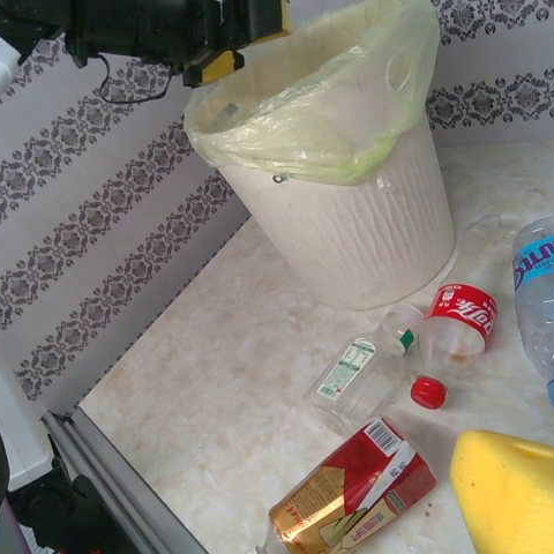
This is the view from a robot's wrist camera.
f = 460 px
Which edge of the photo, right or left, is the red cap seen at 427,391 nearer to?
right
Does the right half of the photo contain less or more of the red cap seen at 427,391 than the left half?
more
